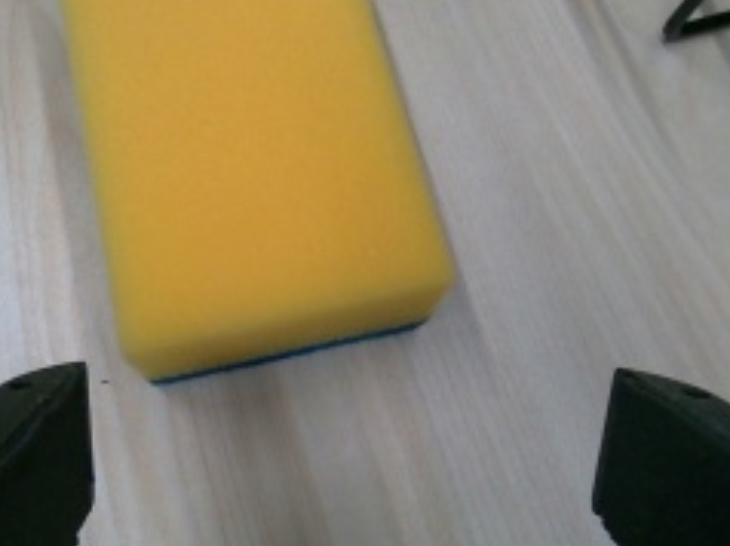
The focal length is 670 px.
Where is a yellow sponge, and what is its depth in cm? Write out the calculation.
Pixel: (277, 246)
Opposite edges: (95, 184), (409, 128)
Size in pixels = √((409 − 95)² + (184 − 128)²) = 319 px
Real size ≈ 6.8 cm
Depth = focal length × real size / size in pixels = 670 × 6.8 / 319 = 14.3 cm
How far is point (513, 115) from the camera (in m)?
0.181
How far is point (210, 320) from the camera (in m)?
0.134
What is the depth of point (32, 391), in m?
0.084
